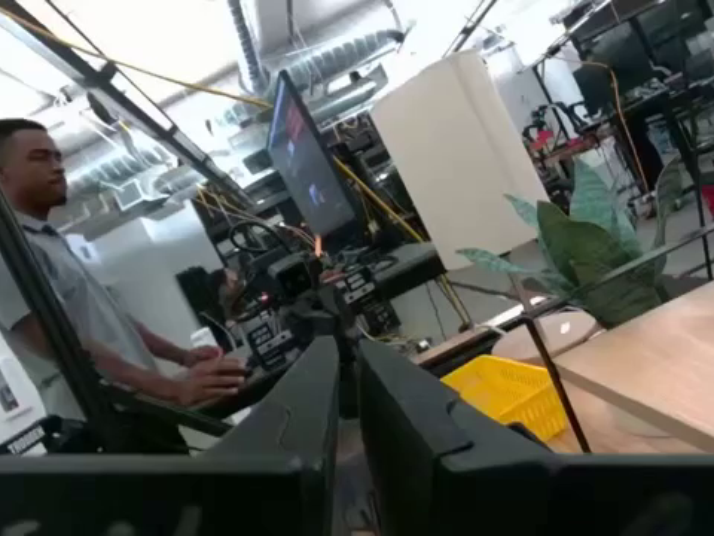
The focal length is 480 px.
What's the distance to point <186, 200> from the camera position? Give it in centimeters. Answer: 451 centimeters.
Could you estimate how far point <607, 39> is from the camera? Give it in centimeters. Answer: 458 centimeters.
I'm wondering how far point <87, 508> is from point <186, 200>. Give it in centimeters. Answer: 481 centimeters.
